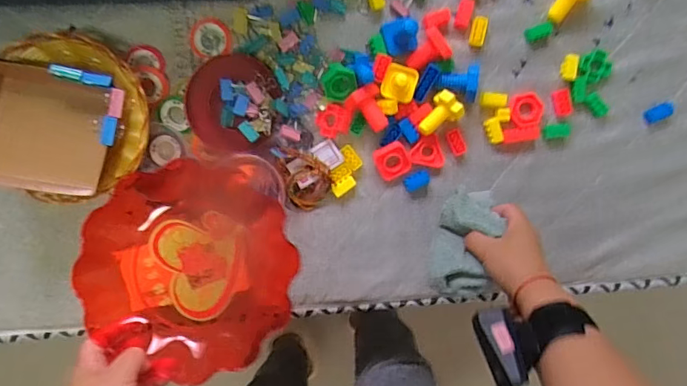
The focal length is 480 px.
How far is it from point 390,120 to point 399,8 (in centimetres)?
14.2

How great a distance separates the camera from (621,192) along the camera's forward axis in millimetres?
653

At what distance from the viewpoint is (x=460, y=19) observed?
604mm

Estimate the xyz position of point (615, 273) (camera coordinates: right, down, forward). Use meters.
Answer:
(0.376, 0.112, 0.656)

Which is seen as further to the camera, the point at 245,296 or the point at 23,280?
the point at 23,280

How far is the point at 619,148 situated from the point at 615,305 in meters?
1.370

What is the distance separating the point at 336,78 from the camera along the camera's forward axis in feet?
1.928

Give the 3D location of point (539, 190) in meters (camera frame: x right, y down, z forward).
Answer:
(0.269, -0.003, 0.652)

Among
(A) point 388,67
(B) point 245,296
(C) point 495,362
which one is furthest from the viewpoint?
(A) point 388,67

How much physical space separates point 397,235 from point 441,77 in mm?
216

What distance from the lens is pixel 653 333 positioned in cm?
161.2

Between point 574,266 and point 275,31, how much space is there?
1.678 feet

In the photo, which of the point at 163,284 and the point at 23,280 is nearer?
the point at 163,284

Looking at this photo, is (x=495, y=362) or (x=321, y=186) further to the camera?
(x=321, y=186)

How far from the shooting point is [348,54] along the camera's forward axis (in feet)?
1.985

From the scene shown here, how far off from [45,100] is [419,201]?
0.512m

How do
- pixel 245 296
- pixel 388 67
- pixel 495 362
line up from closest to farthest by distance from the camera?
pixel 495 362 → pixel 245 296 → pixel 388 67

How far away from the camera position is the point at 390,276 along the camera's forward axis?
65.5 cm

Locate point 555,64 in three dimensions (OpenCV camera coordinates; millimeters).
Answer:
(279, -170, 626)

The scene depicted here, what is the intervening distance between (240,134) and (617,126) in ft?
1.638

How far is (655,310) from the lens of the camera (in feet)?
5.217

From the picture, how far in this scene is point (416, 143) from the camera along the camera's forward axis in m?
0.625

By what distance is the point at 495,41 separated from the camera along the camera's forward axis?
0.624 metres
